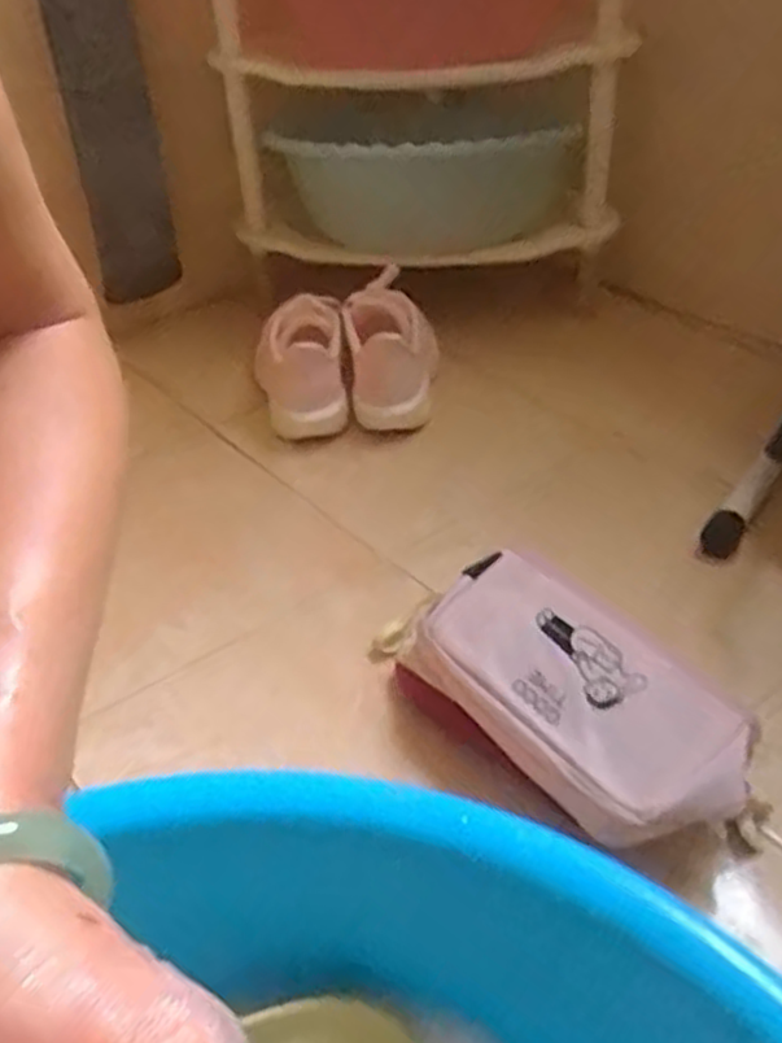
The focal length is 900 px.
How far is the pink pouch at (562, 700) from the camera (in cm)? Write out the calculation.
Opposite edges: (452, 582), (739, 820)
Actual size across the view ≈ 24.0 cm
Apparent size = sqrt((739 - 452)^2 + (820 - 582)^2) = 373 px
Depth = focal length * actual size / apparent size = 900 * 24.0 / 373 = 57.9 cm
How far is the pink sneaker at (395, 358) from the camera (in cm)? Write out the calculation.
Opposite edges: (389, 265), (406, 431)
Actual size across the view ≈ 17.4 cm
Apparent size = sqrt((406 - 389)^2 + (431 - 265)^2) = 167 px
Depth = focal length * actual size / apparent size = 900 * 17.4 / 167 = 93.8 cm
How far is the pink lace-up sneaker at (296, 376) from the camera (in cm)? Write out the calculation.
Opposite edges: (294, 295), (307, 439)
Actual size across the view ≈ 14.9 cm
Apparent size = sqrt((307 - 294)^2 + (439 - 295)^2) = 145 px
Depth = focal length * actual size / apparent size = 900 * 14.9 / 145 = 92.5 cm
